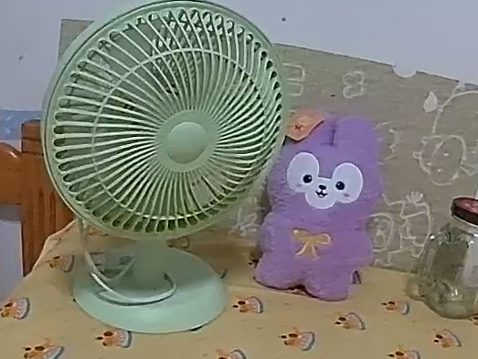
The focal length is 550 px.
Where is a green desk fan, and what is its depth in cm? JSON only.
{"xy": [163, 116], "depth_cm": 41.9}
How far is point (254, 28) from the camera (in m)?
0.43
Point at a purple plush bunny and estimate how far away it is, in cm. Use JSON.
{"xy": [322, 185], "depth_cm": 64.4}
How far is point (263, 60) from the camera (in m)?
0.45
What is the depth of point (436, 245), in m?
0.67
